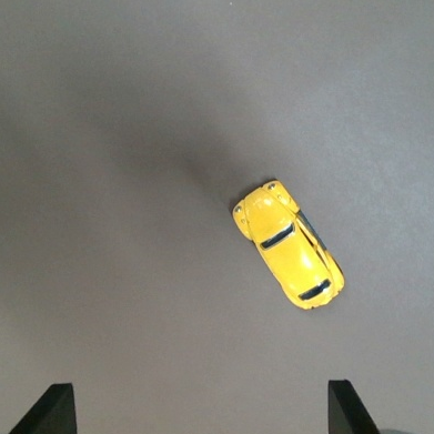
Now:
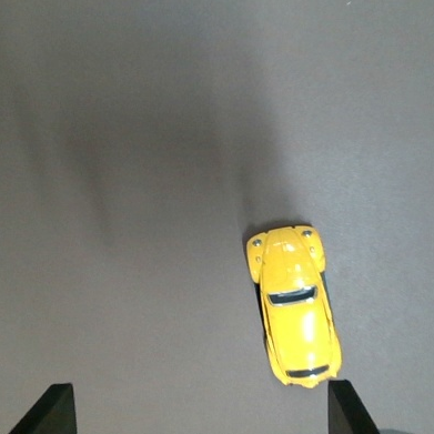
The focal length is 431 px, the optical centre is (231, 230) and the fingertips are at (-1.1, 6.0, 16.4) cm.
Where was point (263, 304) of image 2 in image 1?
[260, 252]
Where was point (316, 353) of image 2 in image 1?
[319, 274]
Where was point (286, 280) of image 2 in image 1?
[269, 227]
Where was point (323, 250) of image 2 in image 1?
[289, 193]
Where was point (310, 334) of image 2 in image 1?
[306, 261]
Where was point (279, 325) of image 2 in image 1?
[277, 262]
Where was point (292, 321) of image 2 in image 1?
[286, 255]
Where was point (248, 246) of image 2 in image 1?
[233, 214]
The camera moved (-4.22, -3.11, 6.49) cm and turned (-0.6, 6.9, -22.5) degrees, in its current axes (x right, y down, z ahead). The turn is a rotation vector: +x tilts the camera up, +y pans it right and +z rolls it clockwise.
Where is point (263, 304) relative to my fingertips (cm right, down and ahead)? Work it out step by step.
Same point in image 1: (260, 252)
Lens distortion: small
With the camera's turn undone = (260, 252) rotated by (0.6, -6.9, 22.5) degrees = (200, 247)
Parallax in x = 200 - 263 = -63 px
Pixels from centre = 200 - 231 = -31 px
Depth = (focal length * move right - pixels from centre * move ahead) / parallax = (431 * (-4.22) - (-31) * 6.49) / (-63) = (-1818.82 - (-201.19)) / (-63) = -1617.63 / (-63) = 25.7 cm
Right of the camera = (x - centre x) * depth / focal length = (263 - 231) * 25.7 / 431 = 1.9 cm
Down from the camera = (y - centre y) * depth / focal length = (304 - 230) * 25.7 / 431 = 4.4 cm
From the fingertips = (right, down, depth) - fingertips = (1.9, 4.4, 25.7) - (-1.1, 6.0, 16.4) = (3.0, -1.6, 9.3) cm
Between the fingers? no
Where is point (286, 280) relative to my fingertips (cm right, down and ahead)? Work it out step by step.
Same point in image 1: (269, 227)
Lens distortion: small
With the camera's turn undone = (269, 227) rotated by (0.6, -6.9, 22.5) degrees = (217, 227)
Parallax in x = 217 - 286 = -69 px
Pixels from centre = 217 - 231 = -14 px
Depth = (focal length * move right - pixels from centre * move ahead) / parallax = (431 * (-4.22) - (-14) * 6.49) / (-69) = (-1818.82 - (-90.86)) / (-69) = -1727.96 / (-69) = 25.0 cm
Right of the camera = (x - centre x) * depth / focal length = (286 - 231) * 25.0 / 431 = 3.2 cm
Down from the camera = (y - centre y) * depth / focal length = (280 - 230) * 25.0 / 431 = 2.9 cm
From the fingertips = (right, down, depth) - fingertips = (3.2, 2.9, 25.0) - (-1.1, 6.0, 16.4) = (4.3, -3.1, 8.6) cm
Between the fingers? no
